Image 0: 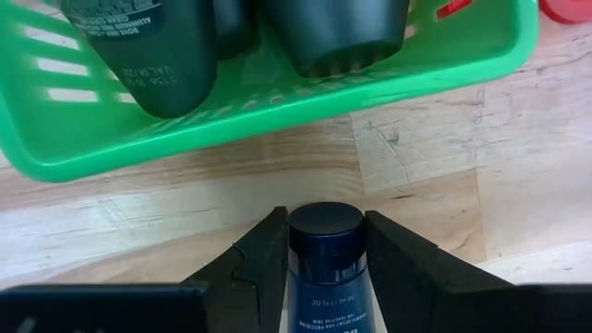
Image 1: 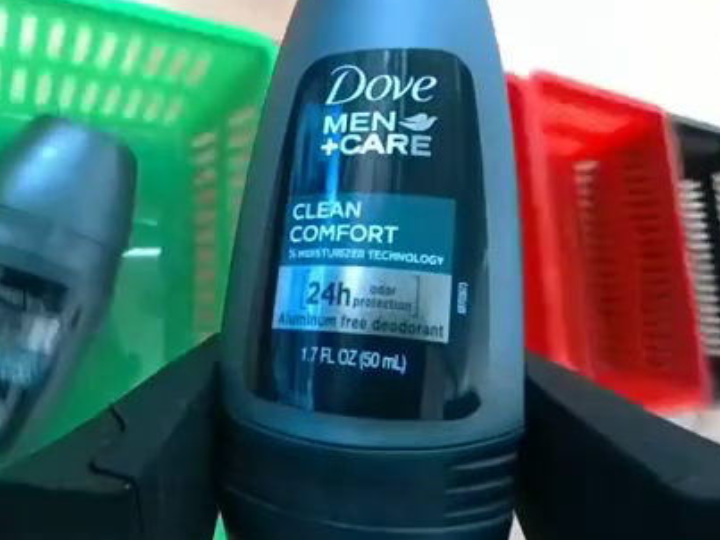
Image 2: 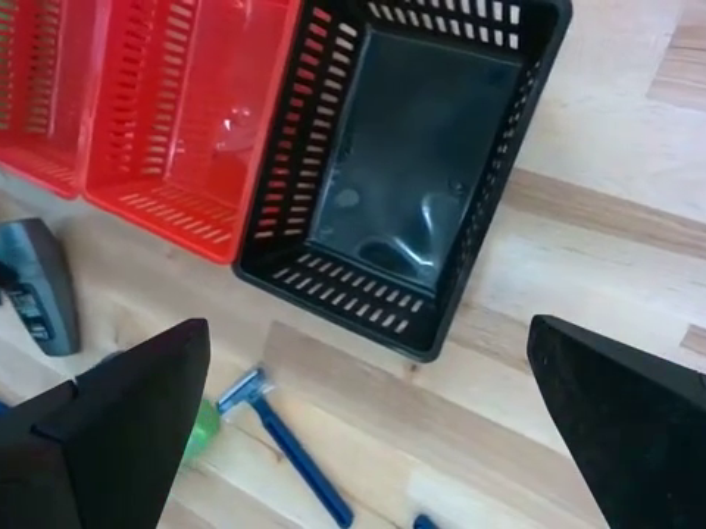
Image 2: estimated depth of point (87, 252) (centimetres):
35.7
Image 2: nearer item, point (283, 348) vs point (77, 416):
point (77, 416)
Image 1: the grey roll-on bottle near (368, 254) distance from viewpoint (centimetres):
8.0
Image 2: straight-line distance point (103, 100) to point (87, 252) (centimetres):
14.2
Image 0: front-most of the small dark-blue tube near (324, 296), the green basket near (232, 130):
green basket
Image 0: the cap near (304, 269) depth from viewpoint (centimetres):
10.4
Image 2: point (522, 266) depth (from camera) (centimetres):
24.5
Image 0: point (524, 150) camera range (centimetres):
12.5
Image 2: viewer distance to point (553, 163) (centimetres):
23.2
